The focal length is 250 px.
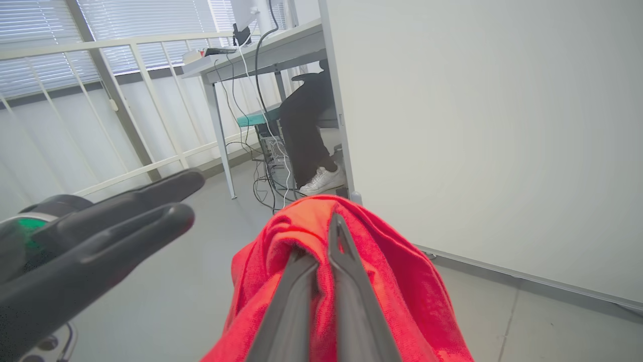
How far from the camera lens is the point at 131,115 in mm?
2254

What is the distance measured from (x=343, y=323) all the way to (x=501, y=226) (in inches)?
28.76

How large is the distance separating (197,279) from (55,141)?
2.078 metres

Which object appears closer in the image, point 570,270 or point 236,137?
point 570,270

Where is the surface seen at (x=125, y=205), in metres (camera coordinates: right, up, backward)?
(-0.095, -0.002, -0.117)

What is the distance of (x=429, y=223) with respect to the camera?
0.760 metres

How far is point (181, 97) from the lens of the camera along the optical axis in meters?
2.481

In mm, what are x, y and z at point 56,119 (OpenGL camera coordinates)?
(-2185, 679, -1926)

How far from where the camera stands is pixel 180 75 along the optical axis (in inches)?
94.34

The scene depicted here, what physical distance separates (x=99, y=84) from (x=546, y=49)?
9.700ft

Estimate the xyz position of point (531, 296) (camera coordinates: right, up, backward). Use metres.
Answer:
(0.585, -0.266, -0.669)

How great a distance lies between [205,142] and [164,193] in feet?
9.624

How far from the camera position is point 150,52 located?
87.93 inches

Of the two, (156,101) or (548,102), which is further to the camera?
(156,101)

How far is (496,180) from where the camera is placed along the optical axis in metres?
0.585

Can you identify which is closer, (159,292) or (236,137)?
(159,292)

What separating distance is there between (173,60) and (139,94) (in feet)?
1.525

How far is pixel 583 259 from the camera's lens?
543 mm

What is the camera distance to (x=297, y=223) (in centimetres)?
9.1

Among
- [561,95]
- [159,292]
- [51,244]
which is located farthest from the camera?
[159,292]

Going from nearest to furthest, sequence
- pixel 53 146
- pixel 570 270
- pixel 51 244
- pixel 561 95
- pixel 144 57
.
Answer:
pixel 51 244, pixel 561 95, pixel 570 270, pixel 53 146, pixel 144 57

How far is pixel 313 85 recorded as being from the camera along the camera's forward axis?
55.56 inches

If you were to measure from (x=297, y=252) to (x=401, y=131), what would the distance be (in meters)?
0.669
